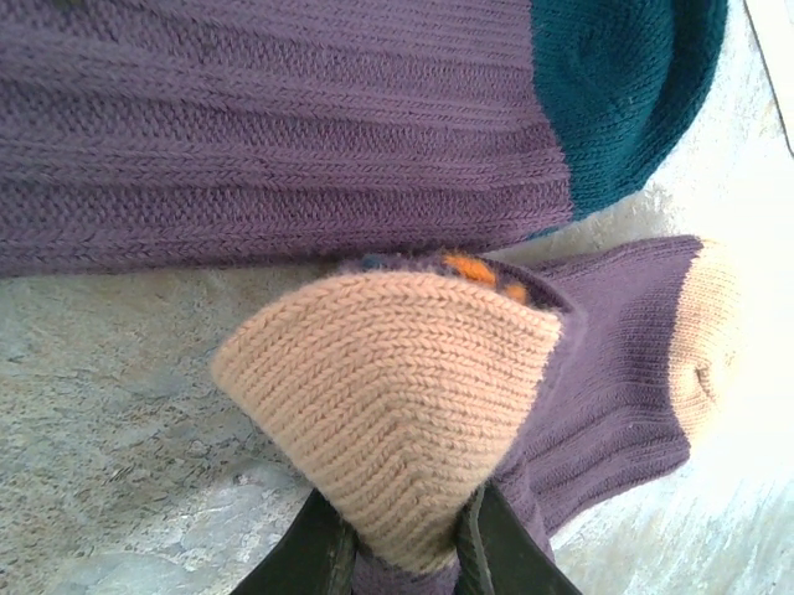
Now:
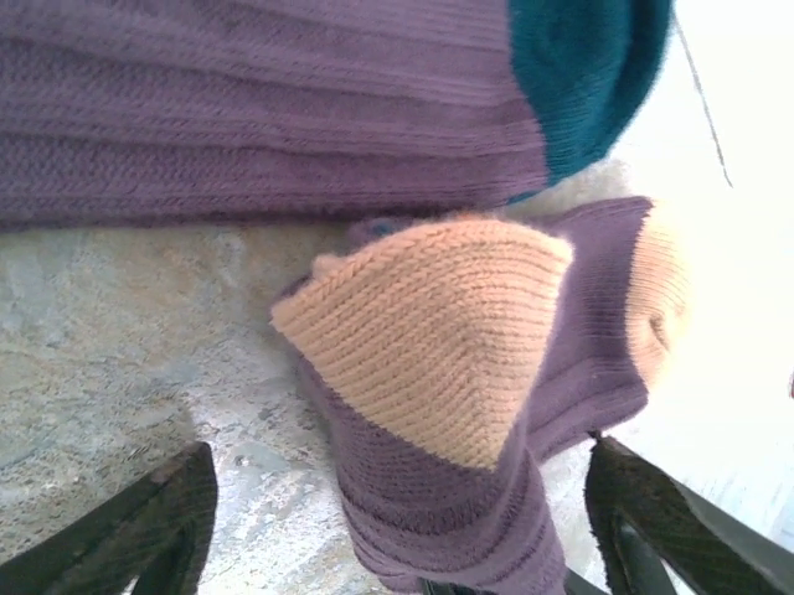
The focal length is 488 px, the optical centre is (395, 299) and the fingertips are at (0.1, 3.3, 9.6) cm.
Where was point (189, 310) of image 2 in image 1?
[170, 316]
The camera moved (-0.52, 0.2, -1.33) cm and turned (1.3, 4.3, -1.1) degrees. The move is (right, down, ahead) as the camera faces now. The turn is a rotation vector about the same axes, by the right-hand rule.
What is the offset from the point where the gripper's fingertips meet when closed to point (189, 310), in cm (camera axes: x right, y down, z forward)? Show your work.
Same point in image 1: (170, 316)
Lens distortion: small
With the camera's turn undone = (170, 316) rotated by (-1.3, -4.3, 1.1) degrees = (123, 323)
Disparity in x = 123 - 189 = -66 px
Pixels from centre = 123 - 395 = -272 px
Depth = (focal length * move right - pixels from centre * move ahead) / disparity = (488 * (-0.52) - (-272) * (-1.33)) / (-66) = (-253.76 - 361.76) / (-66) = -615.52 / (-66) = 9.3 cm
Right of the camera = (x - centre x) * depth / focal length = (189 - 395) * 9.3 / 488 = -3.9 cm
Down from the camera = (y - centre y) * depth / focal length = (310 - 299) * 9.3 / 488 = 0.2 cm
From the fingertips = (right, down, depth) - fingertips = (-3.9, 0.2, 9.3) - (0.1, 3.3, 9.6) = (-4.0, -3.1, -0.3) cm
Would the fingertips close on that exact spot? no
